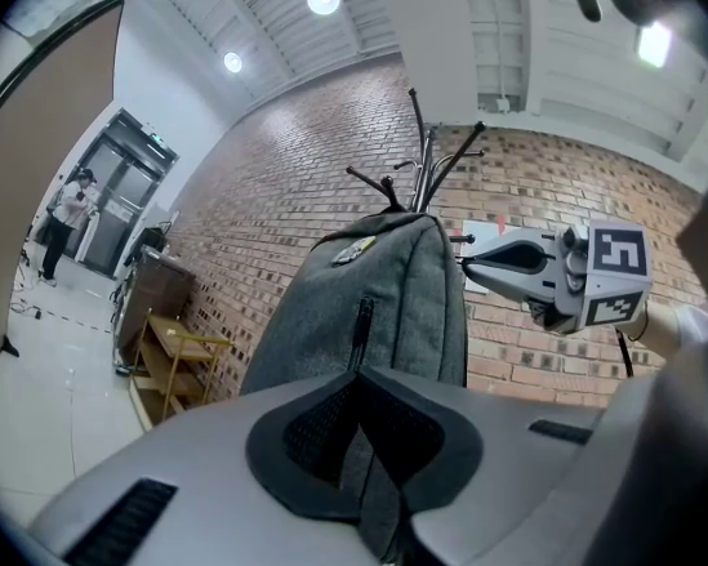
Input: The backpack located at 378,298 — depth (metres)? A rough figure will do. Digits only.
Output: 0.19
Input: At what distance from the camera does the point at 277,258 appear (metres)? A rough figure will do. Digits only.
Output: 1.07
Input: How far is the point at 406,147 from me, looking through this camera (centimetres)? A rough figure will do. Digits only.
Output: 102
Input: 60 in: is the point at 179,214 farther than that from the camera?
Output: Yes.
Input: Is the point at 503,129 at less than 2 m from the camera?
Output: Yes.
